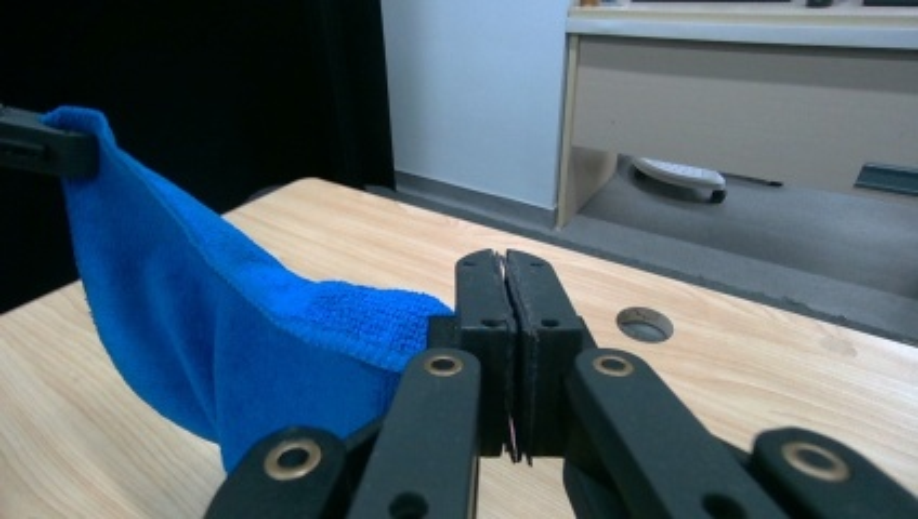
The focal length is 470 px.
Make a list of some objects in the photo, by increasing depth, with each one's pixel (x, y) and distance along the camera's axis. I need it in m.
- beige desk: [76, 442], 0.345 m
- beige desk: [789, 94], 1.156 m
- black curtain: [228, 100], 1.321 m

